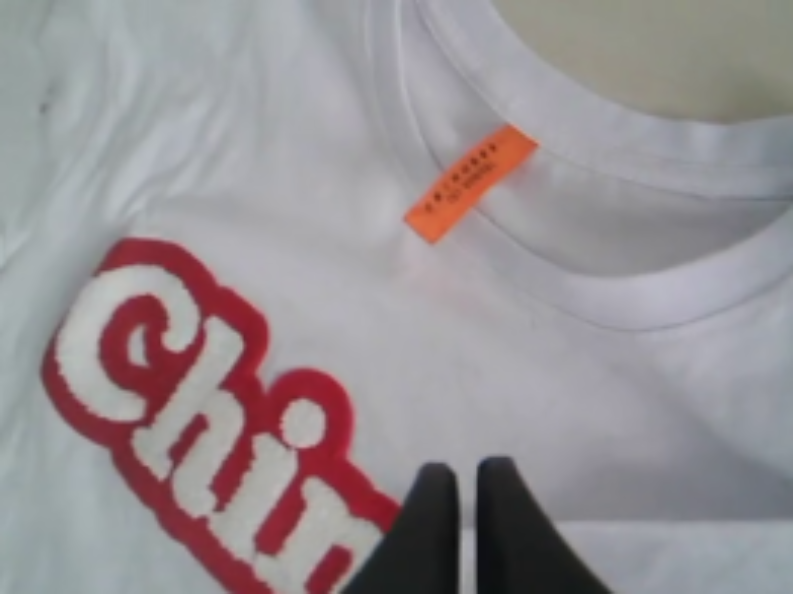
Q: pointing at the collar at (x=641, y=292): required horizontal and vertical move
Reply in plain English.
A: To aim the arm at the collar at (x=641, y=292), jog it 2.1 in to the right and 0.3 in up.
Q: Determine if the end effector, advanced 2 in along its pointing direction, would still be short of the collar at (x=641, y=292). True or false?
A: true
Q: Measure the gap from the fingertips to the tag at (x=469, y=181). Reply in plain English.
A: The Euclidean distance from the gripper fingertips to the tag at (x=469, y=181) is 5.6 in.
